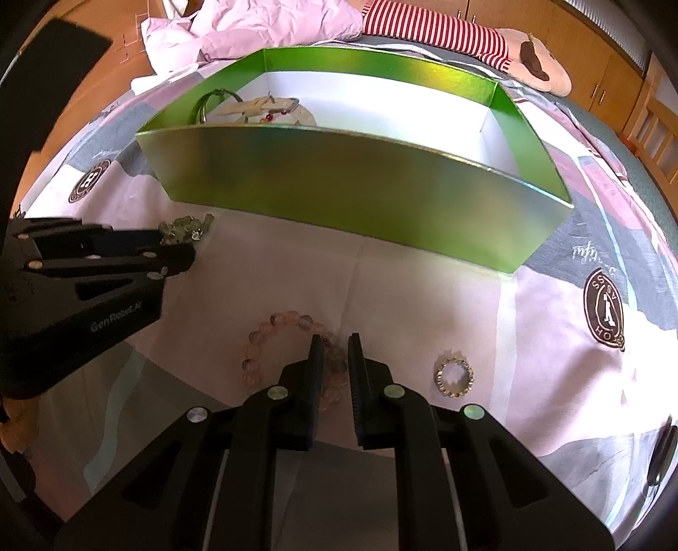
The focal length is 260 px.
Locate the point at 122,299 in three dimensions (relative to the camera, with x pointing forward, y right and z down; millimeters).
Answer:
(61, -66, 7)

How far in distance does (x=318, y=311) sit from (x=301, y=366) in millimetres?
45

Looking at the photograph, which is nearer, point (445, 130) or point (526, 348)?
point (526, 348)

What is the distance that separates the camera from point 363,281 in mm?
146

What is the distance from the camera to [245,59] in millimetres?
192

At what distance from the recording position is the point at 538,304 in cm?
13.9

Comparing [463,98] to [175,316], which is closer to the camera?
[175,316]

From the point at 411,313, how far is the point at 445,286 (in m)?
0.029

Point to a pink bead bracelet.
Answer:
(271, 343)

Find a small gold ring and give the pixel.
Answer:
[455, 377]

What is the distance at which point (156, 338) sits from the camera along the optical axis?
5.00 inches

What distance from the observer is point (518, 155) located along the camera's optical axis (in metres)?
0.147

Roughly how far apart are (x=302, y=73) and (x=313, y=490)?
0.365m

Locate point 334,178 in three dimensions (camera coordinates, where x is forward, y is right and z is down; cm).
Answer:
(12.6, -0.1, -5.0)

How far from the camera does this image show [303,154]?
117mm

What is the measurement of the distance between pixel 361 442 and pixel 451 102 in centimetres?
30.9

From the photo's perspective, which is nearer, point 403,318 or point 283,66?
point 403,318

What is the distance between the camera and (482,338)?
130mm

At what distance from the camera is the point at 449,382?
0.389 ft
